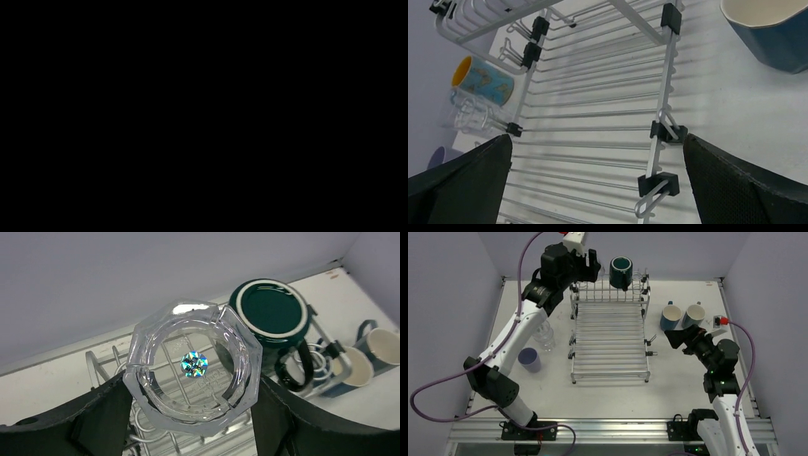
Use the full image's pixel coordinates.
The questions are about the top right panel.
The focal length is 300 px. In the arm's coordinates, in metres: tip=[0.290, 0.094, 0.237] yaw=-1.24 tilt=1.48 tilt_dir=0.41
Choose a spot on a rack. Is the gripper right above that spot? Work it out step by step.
Rack: pixel (600, 105)
Spot straight below the gripper: (748, 207)
Offset right in the image ≈ -0.185 m
Offset up in the image ≈ 0.187 m
Image right, in the arm's axes = (cos(yaw), sin(yaw)) = (cos(-1.24), sin(-1.24)) = (0.325, -0.946)
Image up, in the arm's axes = (-sin(yaw), cos(yaw)) = (0.946, 0.325)
Move = offset right × image right + offset up × image up = -0.185 × (0.325, -0.946) + 0.187 × (0.946, 0.325) = (0.117, 0.236) m
Target = tip + move = (0.290, 0.094) + (0.117, 0.236) = (0.407, 0.330) m
Distance to move = √(0.117² + 0.236²) = 0.263 m
Lined up (within 0.02 m)? 0.263 ≥ 0.02, so no
